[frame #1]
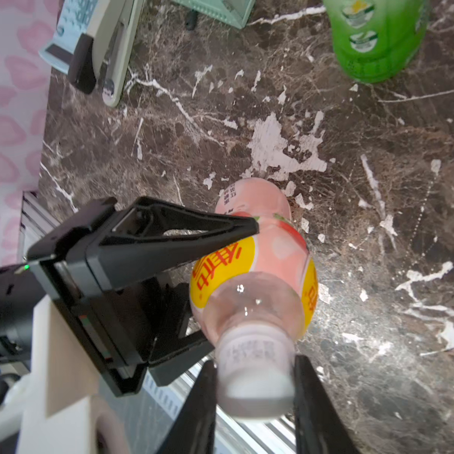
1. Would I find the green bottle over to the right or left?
Right.
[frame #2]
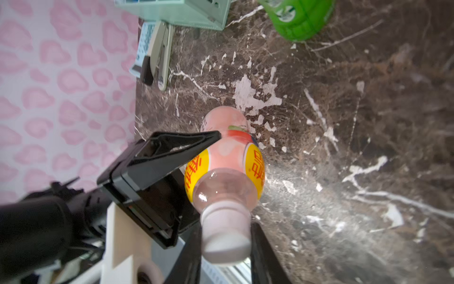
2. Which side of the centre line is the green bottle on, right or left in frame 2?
Right.
